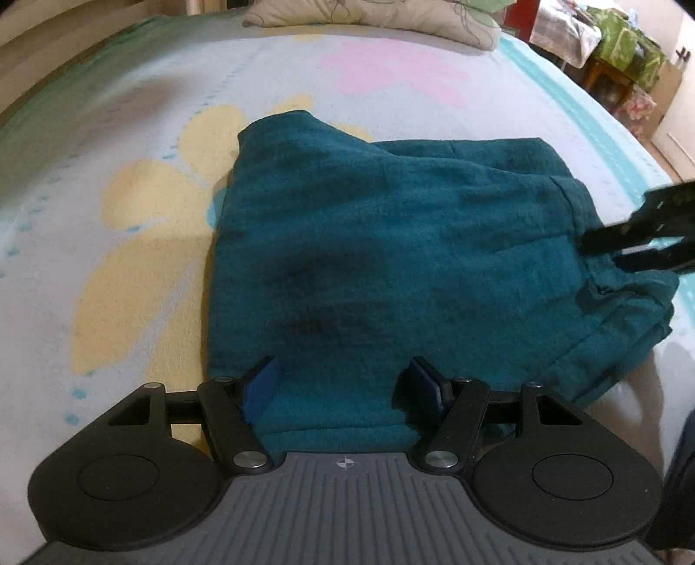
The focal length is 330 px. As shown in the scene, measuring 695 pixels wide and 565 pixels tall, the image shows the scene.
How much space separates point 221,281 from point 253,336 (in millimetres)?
37

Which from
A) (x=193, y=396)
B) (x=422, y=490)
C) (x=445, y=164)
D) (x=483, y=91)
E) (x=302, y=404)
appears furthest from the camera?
(x=483, y=91)

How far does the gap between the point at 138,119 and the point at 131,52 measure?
483 mm

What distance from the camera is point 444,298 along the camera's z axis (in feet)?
0.501

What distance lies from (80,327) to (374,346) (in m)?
0.170

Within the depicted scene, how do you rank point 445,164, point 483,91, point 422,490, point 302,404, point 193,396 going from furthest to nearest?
1. point 483,91
2. point 445,164
3. point 302,404
4. point 193,396
5. point 422,490

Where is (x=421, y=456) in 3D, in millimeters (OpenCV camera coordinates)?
(15, 34, 61)

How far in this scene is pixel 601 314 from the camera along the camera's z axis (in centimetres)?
15.5

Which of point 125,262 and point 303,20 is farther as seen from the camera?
point 303,20

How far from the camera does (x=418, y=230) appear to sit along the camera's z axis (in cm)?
16.6

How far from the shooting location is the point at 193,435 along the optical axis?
0.408ft

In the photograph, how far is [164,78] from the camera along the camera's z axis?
0.343m

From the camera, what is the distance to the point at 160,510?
0.136 ft

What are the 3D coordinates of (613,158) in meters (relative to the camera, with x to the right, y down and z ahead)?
(0.389, -0.199, 0.335)

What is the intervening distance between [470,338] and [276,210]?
121 mm

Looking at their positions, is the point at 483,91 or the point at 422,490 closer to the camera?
the point at 422,490

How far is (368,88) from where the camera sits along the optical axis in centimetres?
32.3

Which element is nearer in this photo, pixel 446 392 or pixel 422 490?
pixel 422 490

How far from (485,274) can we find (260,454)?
13.9 centimetres

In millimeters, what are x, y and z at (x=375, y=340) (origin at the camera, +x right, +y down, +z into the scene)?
(11, 21, 144)

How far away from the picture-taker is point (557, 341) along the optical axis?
0.150 meters

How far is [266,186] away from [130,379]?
0.432 ft

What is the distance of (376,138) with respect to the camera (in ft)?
0.864
